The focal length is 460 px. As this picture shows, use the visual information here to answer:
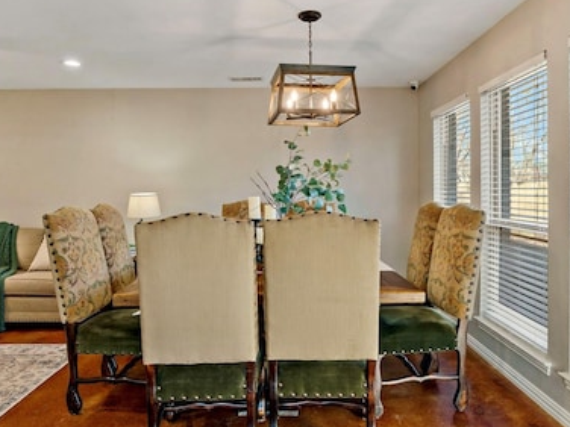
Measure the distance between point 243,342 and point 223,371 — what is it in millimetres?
181

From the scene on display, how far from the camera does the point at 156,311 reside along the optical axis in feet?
6.65

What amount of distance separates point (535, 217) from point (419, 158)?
238 centimetres

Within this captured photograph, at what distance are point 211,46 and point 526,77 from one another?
229 cm

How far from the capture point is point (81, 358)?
12.2ft

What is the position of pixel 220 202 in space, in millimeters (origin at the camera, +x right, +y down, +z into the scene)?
(-733, -132, 5274)

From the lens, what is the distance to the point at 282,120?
2876 millimetres

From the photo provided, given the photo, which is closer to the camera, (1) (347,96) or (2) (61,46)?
(1) (347,96)

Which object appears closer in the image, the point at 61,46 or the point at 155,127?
the point at 61,46

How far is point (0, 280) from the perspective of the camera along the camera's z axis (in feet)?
14.4

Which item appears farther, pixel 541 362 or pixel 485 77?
pixel 485 77

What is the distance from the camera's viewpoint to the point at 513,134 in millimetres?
3197

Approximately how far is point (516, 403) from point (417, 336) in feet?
2.70

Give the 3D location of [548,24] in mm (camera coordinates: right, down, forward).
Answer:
(1488, -1069, 2599)

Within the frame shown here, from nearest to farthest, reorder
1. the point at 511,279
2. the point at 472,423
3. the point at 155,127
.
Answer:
the point at 472,423
the point at 511,279
the point at 155,127

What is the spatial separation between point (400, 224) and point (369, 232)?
3.36 metres

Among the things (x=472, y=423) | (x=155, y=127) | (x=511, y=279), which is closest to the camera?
(x=472, y=423)

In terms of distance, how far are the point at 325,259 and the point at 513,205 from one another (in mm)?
1884

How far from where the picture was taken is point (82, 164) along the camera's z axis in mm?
5271

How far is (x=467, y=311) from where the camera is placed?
259cm

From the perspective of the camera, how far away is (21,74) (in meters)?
4.56

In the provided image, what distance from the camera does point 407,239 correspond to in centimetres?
526

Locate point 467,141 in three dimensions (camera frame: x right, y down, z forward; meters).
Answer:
(1.57, -0.62, 3.97)
